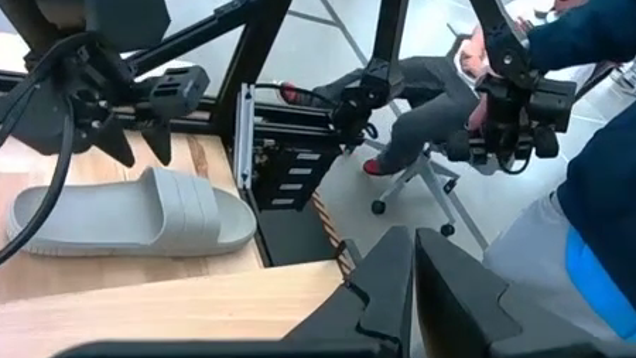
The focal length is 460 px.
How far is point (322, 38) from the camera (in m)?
3.014
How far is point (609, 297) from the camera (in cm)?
67.9
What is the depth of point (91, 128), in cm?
35.4
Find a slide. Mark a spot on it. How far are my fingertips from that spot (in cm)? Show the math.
Where the fingertips would meet: at (413, 246), depth ~ 11.0 cm
Slide: at (161, 215), depth ~ 50.5 cm
Ahead = object depth - fingertip depth = 50.5 - 11.0 = 39.5 cm
Right of the fingertips ~ -24.2 cm
Down from the fingertips ~ 3.6 cm
Straight-line distance = sqrt(ahead**2 + right**2 + down**2) = sqrt(39.5**2 + (-24.2)**2 + 3.6**2) = 46.5 cm
